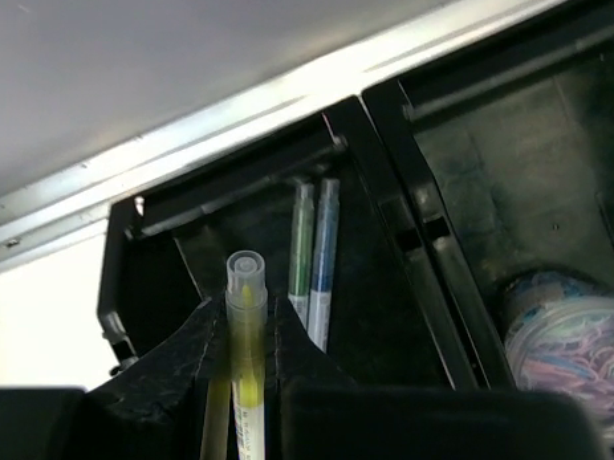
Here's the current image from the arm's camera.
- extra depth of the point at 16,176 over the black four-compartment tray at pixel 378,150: 86 mm
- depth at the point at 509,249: 248 mm
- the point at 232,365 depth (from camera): 130 mm
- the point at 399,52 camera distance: 268 mm
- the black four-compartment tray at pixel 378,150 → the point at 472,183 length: 77 mm
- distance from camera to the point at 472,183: 245 mm
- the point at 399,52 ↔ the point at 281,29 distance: 85 mm
